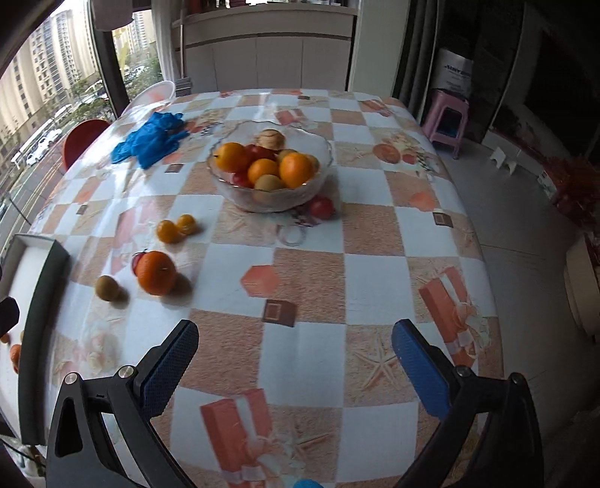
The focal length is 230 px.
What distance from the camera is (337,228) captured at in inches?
8.67

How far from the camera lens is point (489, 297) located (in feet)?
0.563

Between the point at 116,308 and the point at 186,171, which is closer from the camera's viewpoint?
the point at 116,308

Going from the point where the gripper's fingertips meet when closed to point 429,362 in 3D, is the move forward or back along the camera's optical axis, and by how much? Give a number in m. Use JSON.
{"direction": "back", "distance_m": 0.061}

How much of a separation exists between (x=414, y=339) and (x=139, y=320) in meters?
0.206

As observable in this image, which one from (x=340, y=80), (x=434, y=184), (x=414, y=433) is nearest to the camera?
(x=414, y=433)

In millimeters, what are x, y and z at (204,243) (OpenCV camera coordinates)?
(-86, -13, 208)

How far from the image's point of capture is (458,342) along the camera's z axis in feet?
0.502

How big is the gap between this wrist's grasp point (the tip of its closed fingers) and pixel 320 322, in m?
0.049

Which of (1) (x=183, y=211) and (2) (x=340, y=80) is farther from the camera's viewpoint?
(2) (x=340, y=80)

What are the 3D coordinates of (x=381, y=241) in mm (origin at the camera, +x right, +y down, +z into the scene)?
(84, -14, 211)

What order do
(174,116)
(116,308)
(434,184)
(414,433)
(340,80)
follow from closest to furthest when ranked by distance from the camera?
(414,433)
(116,308)
(434,184)
(174,116)
(340,80)

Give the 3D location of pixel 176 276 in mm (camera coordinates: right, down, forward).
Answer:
(-107, 18, 189)

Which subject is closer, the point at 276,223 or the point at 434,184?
the point at 276,223

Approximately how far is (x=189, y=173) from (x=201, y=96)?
330 millimetres

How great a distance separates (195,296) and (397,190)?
0.244 metres

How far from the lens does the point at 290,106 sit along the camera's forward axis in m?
0.373

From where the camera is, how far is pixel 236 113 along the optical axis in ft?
1.176

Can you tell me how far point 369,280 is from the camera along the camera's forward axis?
191 millimetres

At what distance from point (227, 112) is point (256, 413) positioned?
46.0 centimetres

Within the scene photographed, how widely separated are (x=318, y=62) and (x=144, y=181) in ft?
4.504

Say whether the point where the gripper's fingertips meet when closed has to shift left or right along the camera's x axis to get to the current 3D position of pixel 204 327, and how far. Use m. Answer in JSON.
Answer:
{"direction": "left", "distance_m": 0.073}

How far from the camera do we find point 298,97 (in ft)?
1.315

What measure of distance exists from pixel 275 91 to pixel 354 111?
0.617 ft

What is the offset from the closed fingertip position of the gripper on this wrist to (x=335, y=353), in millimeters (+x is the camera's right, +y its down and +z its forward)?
(29, 36, 30)

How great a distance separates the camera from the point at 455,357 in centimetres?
14.7

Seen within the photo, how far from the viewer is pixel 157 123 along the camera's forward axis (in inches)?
11.53
